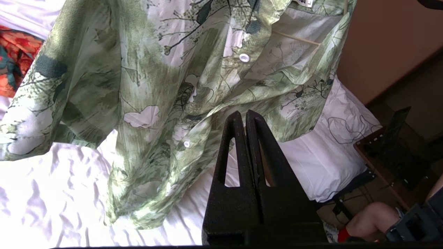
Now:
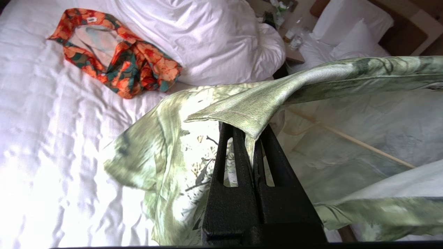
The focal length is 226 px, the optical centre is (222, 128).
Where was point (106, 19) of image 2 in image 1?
out of view
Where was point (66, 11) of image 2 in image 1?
out of view
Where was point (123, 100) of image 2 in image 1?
[9, 100]
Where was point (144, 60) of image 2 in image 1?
[19, 51]
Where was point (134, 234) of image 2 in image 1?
[64, 218]
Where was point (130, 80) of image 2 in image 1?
[9, 76]
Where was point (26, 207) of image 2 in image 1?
out of view
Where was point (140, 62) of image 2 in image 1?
[13, 54]
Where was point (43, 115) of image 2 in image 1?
out of view
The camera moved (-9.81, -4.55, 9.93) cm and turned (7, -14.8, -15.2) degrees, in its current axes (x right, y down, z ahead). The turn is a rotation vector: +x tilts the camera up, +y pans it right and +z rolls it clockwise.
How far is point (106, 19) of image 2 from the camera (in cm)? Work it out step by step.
Same point in image 1: out of view, so can't triangulate
Estimated depth ≈ 80.3 cm
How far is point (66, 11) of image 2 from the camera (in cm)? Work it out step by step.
Same point in image 1: out of view, so can't triangulate
Estimated depth ≈ 79.9 cm
